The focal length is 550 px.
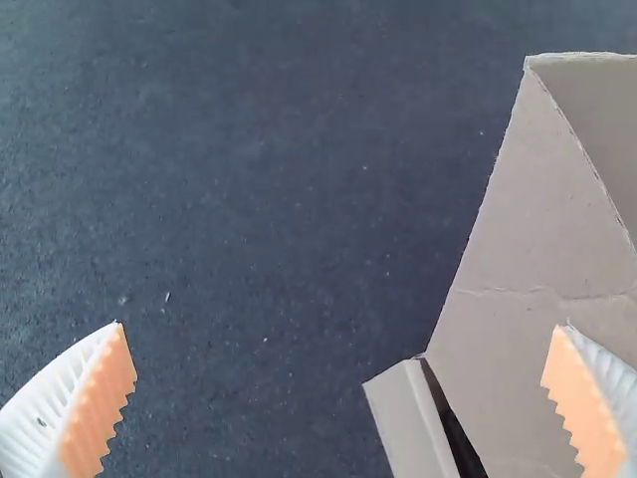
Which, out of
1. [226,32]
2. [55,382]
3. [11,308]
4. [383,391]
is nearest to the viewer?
[55,382]

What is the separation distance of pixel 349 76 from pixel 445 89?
66 millimetres

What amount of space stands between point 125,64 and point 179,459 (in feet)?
0.830

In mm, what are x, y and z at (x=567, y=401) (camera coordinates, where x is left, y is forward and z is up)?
(-51, 110, -34)

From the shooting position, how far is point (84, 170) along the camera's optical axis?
29.4 centimetres

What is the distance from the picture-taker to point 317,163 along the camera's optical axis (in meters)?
0.319

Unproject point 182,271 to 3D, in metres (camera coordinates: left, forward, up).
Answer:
(0.086, 0.283, -0.012)

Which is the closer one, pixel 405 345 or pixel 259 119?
pixel 405 345

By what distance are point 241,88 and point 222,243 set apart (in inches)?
4.20

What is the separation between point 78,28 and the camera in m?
0.333

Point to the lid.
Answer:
[536, 259]

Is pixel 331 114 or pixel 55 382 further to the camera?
pixel 331 114

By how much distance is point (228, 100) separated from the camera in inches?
12.85

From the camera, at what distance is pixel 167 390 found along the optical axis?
25.8 centimetres

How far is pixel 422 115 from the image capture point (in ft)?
1.131

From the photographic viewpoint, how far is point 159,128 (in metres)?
0.312

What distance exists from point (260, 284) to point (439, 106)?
6.63 inches

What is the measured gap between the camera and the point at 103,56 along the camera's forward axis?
32.6 centimetres
